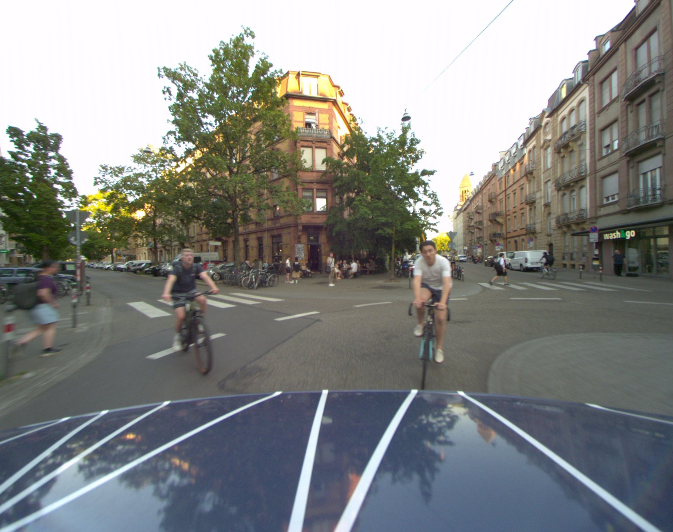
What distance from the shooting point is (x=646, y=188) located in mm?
17047

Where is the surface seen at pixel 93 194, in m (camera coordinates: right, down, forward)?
(-54.41, -15.84, 55.75)

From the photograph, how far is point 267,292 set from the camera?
13.5 meters

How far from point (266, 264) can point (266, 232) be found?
11.2 ft

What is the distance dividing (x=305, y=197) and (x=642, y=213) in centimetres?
2211

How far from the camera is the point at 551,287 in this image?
559 inches

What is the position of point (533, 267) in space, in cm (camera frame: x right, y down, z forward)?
(1725, 8, 2417)

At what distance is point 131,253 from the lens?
65.0 metres

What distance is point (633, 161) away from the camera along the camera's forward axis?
56.8ft

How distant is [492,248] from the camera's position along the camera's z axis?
52503 millimetres

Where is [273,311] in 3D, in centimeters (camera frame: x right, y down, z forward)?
(-210, 148, 856)

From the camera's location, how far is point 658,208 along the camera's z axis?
15709 mm

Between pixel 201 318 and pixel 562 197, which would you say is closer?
pixel 201 318

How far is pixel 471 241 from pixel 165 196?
228ft

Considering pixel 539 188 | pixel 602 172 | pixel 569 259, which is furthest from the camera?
pixel 539 188

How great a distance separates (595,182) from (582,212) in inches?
103

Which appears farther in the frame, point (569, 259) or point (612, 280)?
point (569, 259)

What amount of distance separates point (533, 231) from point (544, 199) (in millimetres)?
3797

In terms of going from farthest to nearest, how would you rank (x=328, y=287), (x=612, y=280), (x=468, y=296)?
(x=612, y=280), (x=328, y=287), (x=468, y=296)

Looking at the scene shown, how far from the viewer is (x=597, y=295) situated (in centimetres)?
1118

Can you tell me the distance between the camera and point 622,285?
564 inches

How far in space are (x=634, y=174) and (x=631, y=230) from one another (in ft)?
12.1

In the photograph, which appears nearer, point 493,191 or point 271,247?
point 271,247
